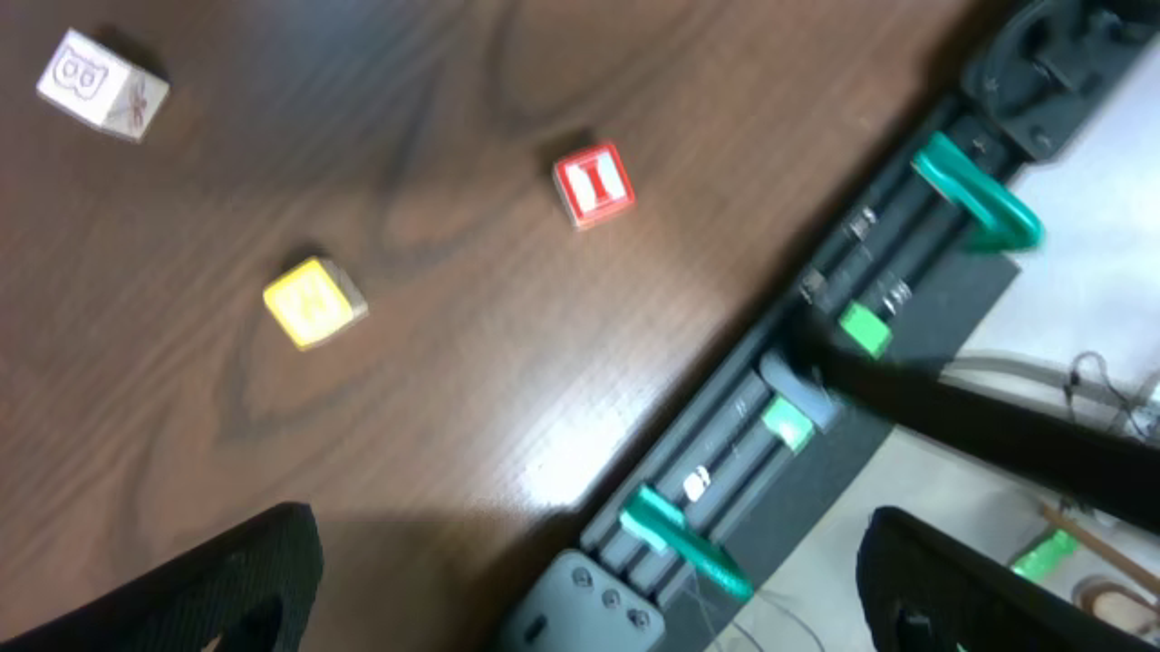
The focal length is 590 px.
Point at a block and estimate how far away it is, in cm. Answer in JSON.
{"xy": [95, 84], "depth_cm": 25.2}
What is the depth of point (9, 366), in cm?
29.0
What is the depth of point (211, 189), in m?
0.289
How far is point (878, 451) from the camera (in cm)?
33.2
